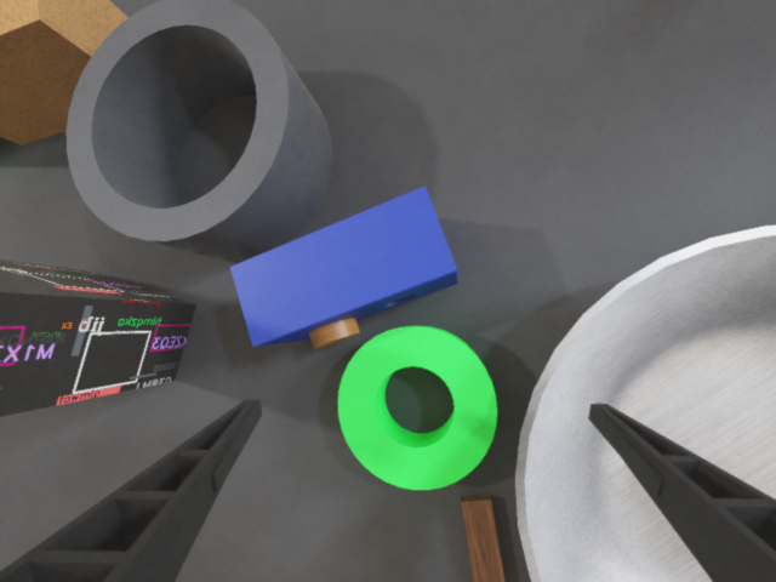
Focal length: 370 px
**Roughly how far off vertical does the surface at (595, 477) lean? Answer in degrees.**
63

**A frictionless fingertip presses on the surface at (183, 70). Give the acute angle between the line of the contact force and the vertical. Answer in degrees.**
90

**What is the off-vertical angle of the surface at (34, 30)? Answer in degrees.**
0

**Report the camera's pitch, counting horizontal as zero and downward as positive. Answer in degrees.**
78

